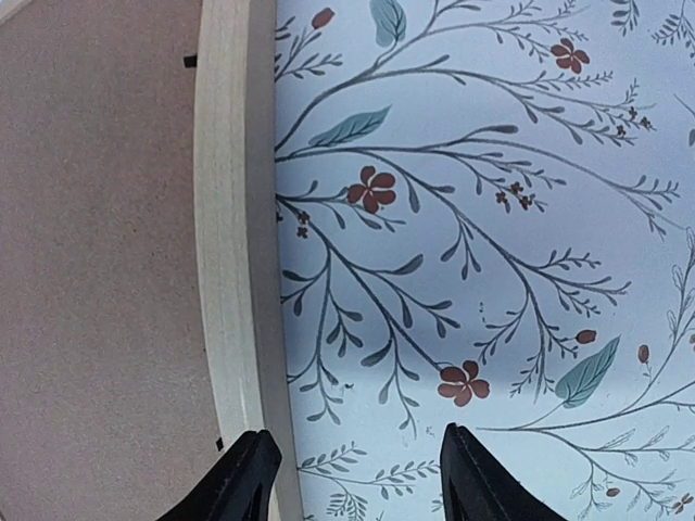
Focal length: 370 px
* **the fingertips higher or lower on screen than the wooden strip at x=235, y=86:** lower
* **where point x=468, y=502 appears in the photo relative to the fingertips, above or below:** below
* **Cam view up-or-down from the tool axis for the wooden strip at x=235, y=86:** up
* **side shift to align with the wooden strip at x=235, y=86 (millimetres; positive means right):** -36
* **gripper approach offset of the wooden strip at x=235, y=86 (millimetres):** 51
